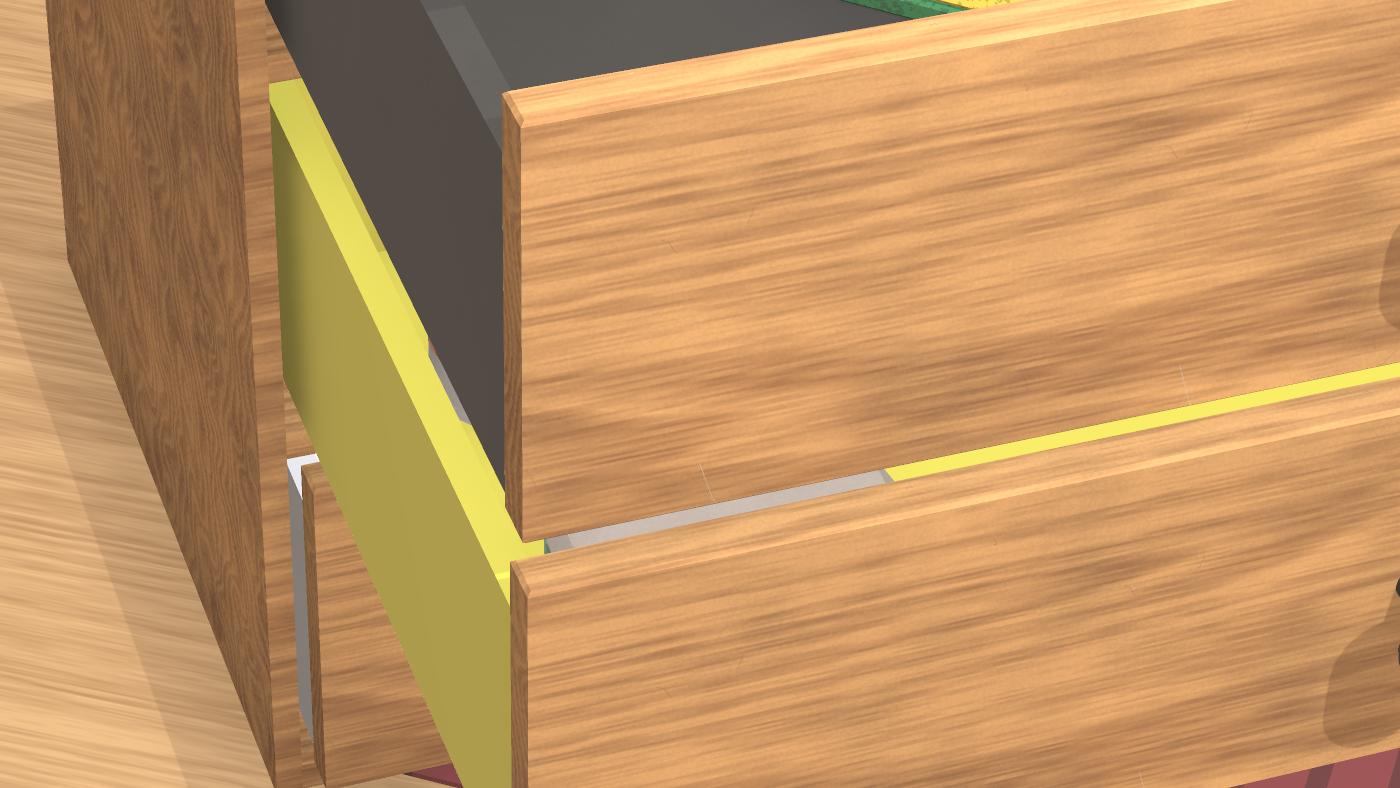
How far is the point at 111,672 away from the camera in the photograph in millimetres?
1181

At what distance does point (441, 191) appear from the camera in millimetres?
881

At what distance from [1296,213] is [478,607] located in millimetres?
194

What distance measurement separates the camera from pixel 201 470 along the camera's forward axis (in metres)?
1.161

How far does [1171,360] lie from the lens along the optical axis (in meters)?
0.893

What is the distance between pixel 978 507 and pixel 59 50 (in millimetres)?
460

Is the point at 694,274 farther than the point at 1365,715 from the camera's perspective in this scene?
No

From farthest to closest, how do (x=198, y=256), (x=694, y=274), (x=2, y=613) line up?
1. (x=2, y=613)
2. (x=198, y=256)
3. (x=694, y=274)

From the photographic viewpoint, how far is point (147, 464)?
125.2 cm

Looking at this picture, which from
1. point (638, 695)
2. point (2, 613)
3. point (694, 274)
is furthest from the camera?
point (2, 613)

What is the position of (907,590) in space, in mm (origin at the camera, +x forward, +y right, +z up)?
(903, 44, -41)

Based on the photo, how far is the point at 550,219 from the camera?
0.815 m

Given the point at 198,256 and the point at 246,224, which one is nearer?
the point at 246,224

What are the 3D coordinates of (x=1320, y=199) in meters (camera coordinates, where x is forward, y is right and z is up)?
(0.880, 0.127, 0.040)

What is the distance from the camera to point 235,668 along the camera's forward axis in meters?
1.170

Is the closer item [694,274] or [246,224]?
[694,274]

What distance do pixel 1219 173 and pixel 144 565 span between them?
0.448 metres

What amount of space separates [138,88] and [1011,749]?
33.4cm

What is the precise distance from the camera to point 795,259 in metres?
0.842

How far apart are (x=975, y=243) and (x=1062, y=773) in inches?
6.04

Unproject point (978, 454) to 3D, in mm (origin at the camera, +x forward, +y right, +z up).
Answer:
(1067, 69, -15)

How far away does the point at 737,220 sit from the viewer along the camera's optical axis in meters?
0.831

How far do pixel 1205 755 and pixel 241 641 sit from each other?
0.988 feet
